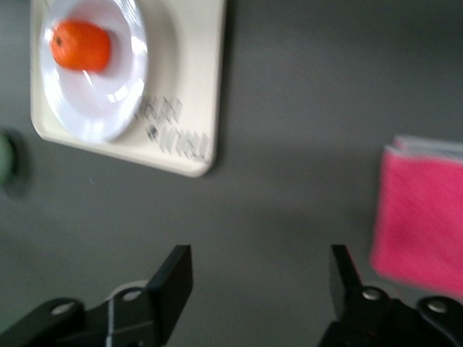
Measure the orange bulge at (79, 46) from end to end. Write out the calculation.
Actual span ≈ 6.2 cm
Endpoints: (79, 70), (81, 21)
Span in pixels = √((81 - 79)² + (70 - 21)²) = 49 px
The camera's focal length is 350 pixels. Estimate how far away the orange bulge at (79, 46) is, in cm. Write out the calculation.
Depth = focal length × actual span / span in pixels = 350 × 6.2 / 49 = 44.3 cm
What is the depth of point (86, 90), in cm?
50.7
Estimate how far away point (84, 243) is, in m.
0.541
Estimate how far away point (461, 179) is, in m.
0.264
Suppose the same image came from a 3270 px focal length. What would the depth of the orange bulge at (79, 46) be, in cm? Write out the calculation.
Depth = focal length × actual span / span in pixels = 3270 × 6.2 / 49 = 413.8 cm
